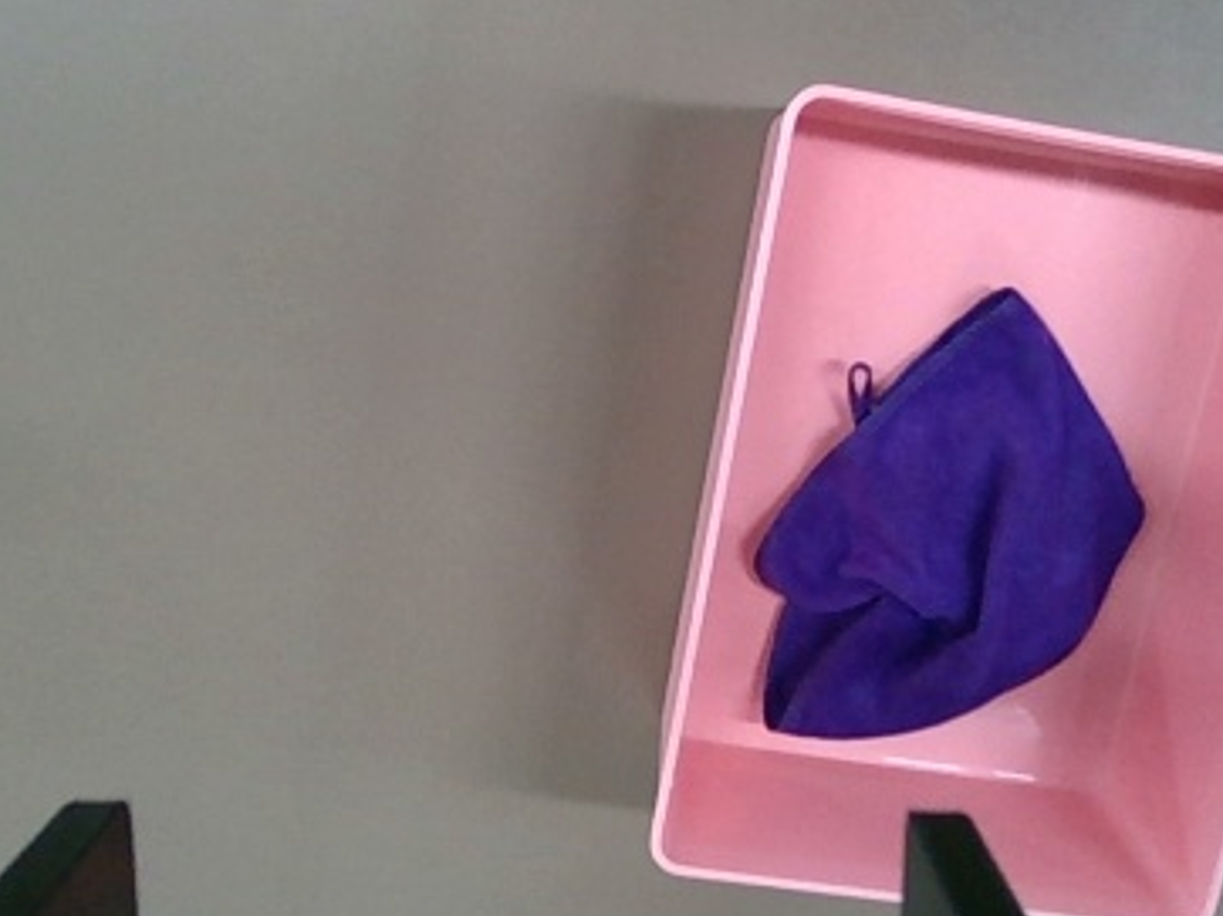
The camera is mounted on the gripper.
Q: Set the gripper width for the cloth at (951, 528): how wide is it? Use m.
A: about 0.14 m
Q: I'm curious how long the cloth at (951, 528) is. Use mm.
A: about 199 mm
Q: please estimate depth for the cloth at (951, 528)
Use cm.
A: about 58 cm
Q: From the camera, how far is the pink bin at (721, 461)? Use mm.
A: about 516 mm
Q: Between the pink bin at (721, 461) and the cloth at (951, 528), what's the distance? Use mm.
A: about 131 mm
